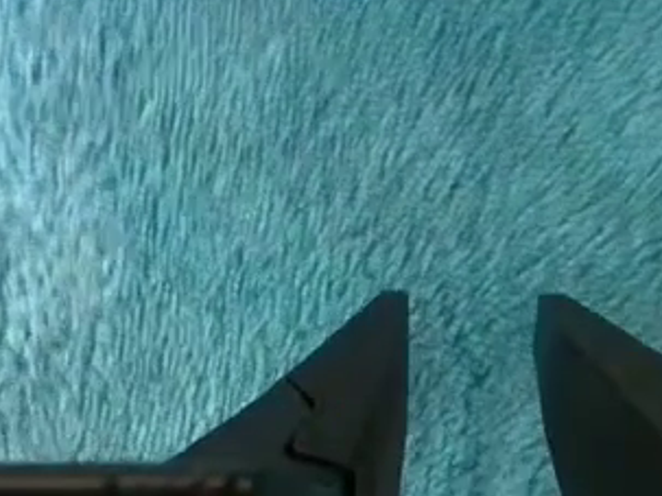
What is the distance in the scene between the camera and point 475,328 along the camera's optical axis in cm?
11.9

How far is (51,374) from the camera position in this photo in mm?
129

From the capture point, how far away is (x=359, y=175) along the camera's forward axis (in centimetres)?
12.4

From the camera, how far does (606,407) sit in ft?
0.25

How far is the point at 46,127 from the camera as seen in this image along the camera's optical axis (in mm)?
133

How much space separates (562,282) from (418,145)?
3.4cm

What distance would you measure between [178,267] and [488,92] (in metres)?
0.06

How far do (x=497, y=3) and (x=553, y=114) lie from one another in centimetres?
2.3

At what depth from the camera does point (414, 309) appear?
0.395 ft

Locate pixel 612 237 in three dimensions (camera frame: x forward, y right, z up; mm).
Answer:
(117, 48, 2)

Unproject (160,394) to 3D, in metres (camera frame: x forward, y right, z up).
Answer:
(0.127, -0.028, -0.025)

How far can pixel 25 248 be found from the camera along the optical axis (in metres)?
0.13

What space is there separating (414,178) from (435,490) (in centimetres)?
5.2

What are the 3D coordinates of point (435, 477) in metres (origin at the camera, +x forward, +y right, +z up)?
(0.117, 0.017, -0.037)

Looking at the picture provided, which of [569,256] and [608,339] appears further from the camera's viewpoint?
[569,256]

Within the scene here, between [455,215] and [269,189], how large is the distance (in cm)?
3.3

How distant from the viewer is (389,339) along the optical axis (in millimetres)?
87

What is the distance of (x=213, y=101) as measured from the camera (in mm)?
128

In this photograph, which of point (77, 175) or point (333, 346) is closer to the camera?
point (333, 346)

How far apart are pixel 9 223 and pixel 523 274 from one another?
3.56 inches

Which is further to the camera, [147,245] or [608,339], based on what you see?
[147,245]
